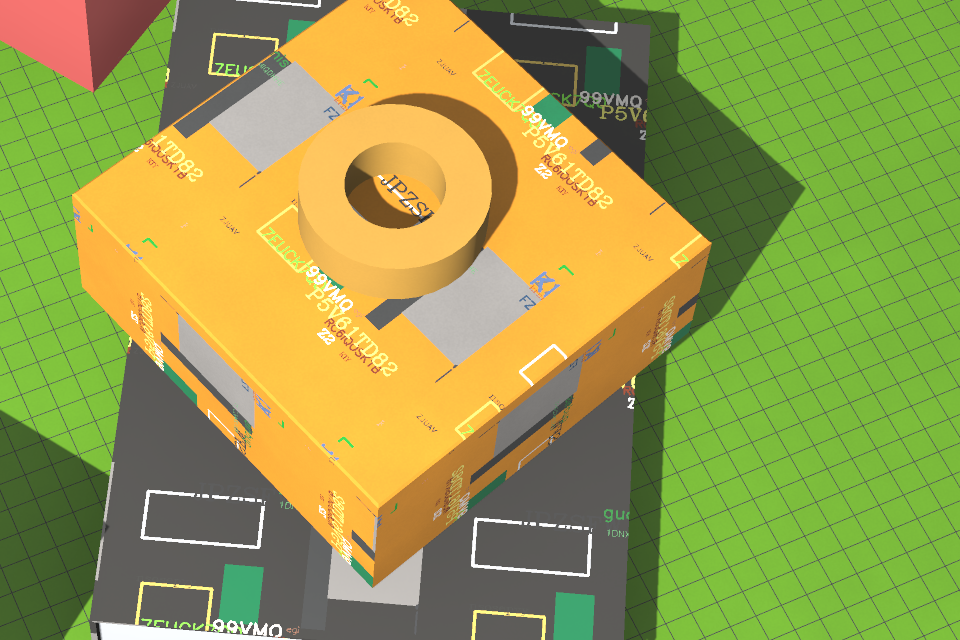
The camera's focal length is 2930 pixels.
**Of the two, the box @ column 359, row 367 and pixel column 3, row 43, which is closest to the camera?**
the box @ column 359, row 367

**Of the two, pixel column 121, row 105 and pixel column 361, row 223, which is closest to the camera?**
pixel column 361, row 223

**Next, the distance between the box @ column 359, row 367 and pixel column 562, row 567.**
about 9.9 cm

